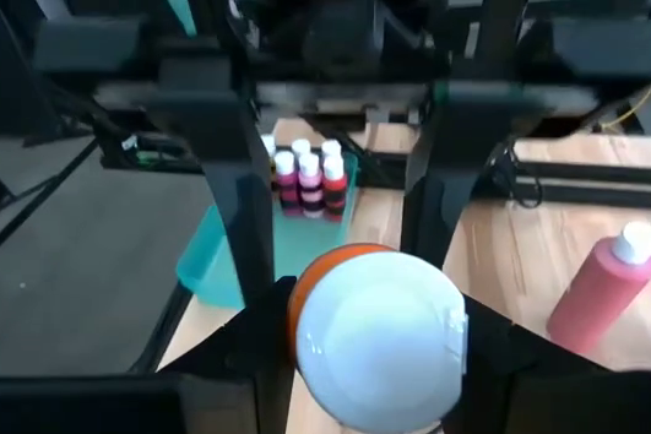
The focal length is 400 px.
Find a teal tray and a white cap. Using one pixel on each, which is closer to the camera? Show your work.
Teal tray: pixel (308, 237), depth ~ 57.6 cm
White cap: pixel (640, 239), depth ~ 32.9 cm
Depths: 32.9 < 57.6
Closer: white cap
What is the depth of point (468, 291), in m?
0.494
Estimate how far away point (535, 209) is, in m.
0.582
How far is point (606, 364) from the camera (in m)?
0.418
